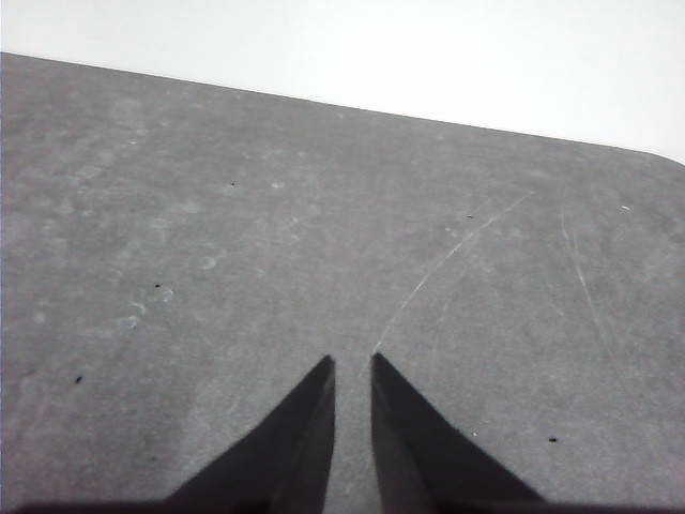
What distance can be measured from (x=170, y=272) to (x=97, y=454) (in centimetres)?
13.5

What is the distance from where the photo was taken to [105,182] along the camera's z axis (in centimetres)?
40.9

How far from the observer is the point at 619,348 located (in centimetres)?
33.3

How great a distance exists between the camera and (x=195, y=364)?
10.42 inches

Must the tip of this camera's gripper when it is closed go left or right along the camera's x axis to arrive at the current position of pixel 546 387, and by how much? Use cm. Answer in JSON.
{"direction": "right", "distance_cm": 11.7}

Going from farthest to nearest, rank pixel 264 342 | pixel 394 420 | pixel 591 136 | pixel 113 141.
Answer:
1. pixel 591 136
2. pixel 113 141
3. pixel 264 342
4. pixel 394 420

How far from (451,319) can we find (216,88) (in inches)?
19.66

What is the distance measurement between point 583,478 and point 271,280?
0.714ft

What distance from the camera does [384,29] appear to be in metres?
0.61

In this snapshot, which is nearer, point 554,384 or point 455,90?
point 554,384

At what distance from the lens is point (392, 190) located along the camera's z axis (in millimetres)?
484

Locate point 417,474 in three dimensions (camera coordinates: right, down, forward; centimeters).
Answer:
(1.0, 3.3, 7.2)

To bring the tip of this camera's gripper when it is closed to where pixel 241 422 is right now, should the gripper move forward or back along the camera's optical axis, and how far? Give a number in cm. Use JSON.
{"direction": "forward", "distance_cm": 11.6}

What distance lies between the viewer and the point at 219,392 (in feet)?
0.83

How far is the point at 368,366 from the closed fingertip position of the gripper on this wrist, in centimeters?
16.4

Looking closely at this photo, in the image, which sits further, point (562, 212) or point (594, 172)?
point (594, 172)

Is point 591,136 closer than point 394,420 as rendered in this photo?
No

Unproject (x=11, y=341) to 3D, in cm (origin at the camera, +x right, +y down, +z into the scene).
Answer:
(-18.1, 4.6, 25.8)

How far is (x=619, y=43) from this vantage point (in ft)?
1.99

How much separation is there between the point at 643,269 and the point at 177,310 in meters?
0.39

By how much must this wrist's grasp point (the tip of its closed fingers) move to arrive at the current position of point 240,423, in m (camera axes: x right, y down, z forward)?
(-0.056, 0.053, 0.116)

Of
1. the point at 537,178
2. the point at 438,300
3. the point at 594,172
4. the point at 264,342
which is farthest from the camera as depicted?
the point at 594,172

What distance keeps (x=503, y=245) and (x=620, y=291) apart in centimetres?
9.8

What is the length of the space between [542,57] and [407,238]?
14.73 inches

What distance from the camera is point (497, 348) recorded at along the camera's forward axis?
31.4 centimetres

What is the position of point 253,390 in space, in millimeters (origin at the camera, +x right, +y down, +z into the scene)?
(-52, 72, 257)

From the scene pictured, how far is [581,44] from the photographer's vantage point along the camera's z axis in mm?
610
